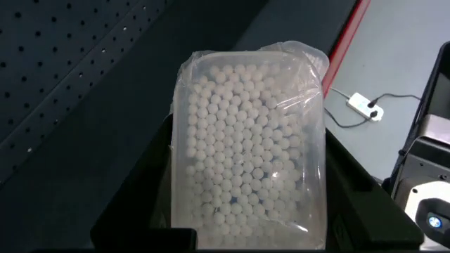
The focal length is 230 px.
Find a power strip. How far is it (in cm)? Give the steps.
Location: (358, 102)
Endpoints: (350, 98), (381, 117)
Size in the image = √((381 − 350)² + (117 − 98)²) = 36 px
True size ≈ 18.7 cm
Depth = focal length × true size / size in the image = 230 × 18.7 / 36 = 119.5 cm
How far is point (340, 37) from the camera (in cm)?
37.5
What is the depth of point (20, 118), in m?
0.29
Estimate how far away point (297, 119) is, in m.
0.10
